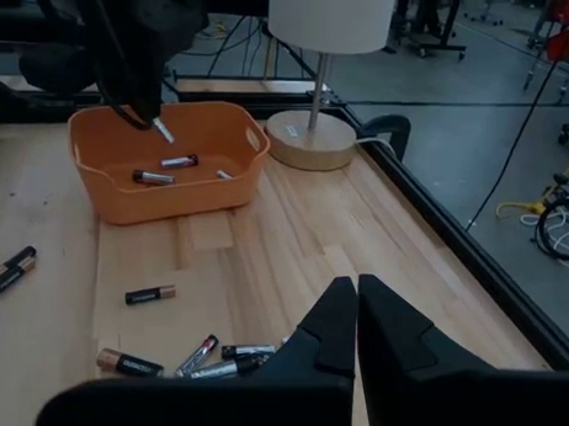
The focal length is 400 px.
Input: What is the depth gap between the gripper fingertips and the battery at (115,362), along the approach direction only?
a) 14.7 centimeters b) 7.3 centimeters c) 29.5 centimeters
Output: a) 14.7 centimeters
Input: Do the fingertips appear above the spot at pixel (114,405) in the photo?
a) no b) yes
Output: b) yes
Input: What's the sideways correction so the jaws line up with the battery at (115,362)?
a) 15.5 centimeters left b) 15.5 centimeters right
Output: a) 15.5 centimeters left
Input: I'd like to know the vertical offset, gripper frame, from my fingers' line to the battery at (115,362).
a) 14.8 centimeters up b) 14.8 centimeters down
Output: b) 14.8 centimeters down
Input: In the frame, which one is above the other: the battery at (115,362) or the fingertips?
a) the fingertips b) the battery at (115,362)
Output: a) the fingertips
